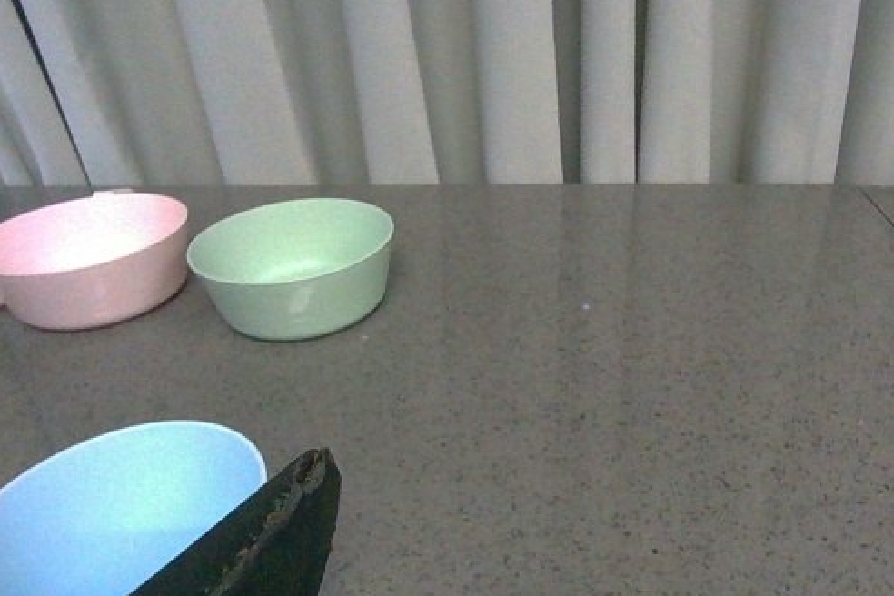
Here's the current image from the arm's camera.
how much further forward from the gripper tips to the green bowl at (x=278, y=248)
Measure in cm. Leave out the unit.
35.6
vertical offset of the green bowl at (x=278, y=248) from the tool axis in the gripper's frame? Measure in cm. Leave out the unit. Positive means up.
-14.0
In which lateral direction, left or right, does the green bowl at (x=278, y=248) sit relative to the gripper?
left
